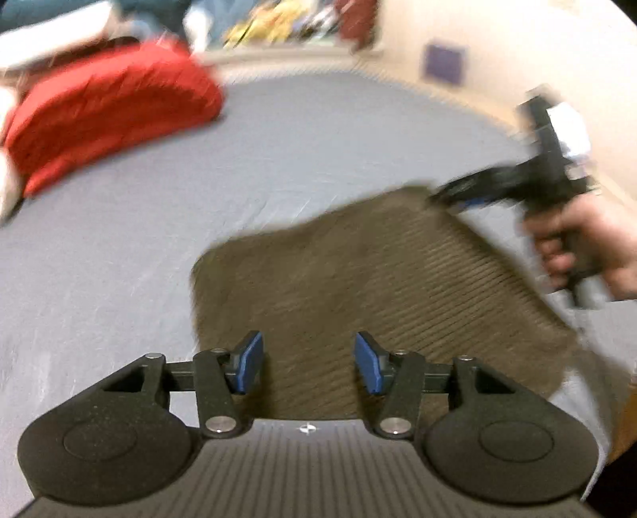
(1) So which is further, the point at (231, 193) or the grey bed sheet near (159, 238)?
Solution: point at (231, 193)
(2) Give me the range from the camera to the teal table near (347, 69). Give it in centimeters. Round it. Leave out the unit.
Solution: teal table not found
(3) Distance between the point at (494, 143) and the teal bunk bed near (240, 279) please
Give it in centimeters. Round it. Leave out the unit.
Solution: not in frame
